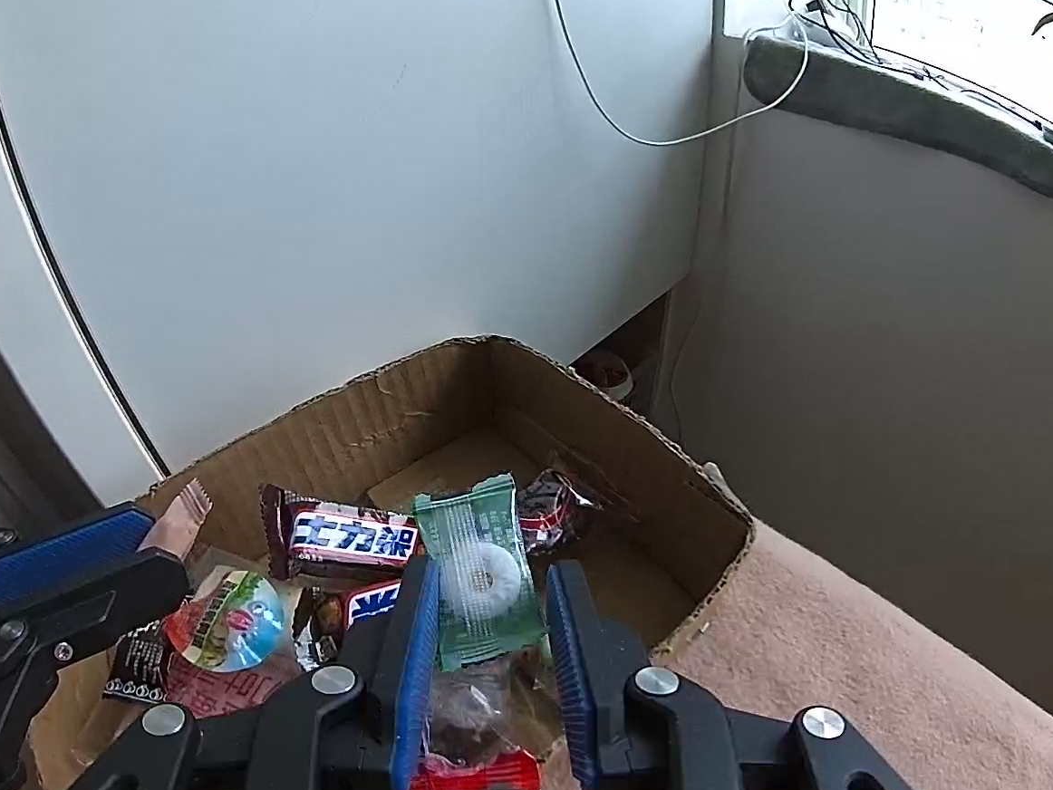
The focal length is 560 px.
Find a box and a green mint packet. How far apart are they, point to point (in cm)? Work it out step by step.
Box: pixel (455, 414), depth ≈ 28.8 cm
Green mint packet: pixel (470, 533), depth ≈ 12.8 cm
Difference across the image ≈ 3.5 cm
Depth difference = 28.8 - 12.8 = 16.0 cm
Distance = sqrt(difference across the image^2 + depth difference^2) = sqrt(3.5^2 + 16.0^2) = 16.4 cm
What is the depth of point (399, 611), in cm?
9.7
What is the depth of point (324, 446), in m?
0.25
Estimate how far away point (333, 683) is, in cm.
7.7
